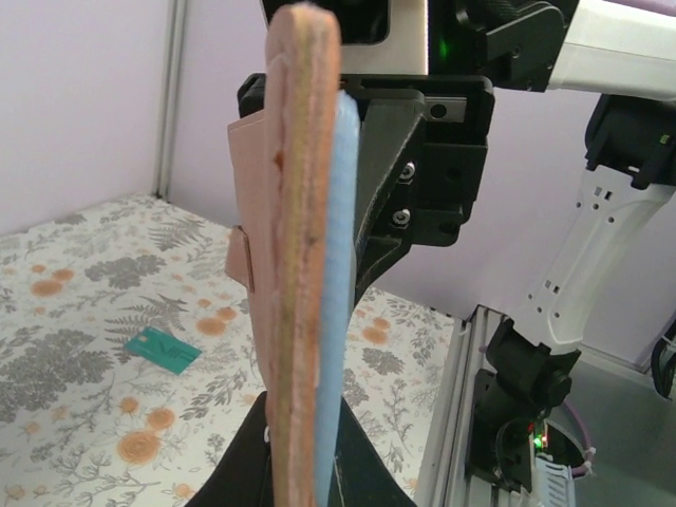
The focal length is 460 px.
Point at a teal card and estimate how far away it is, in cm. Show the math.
Location: (163, 350)
Edge pixels: (134, 336), (191, 362)
Span in the image = √((191 - 134)² + (362 - 336)²) = 63 px
Physical span ≈ 8.4 cm
Depth = focal length · physical span / span in the image = 460 · 8.4 / 63 = 61.3 cm
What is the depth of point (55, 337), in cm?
56.1
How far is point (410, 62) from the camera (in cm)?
17.3
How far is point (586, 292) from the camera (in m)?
0.455
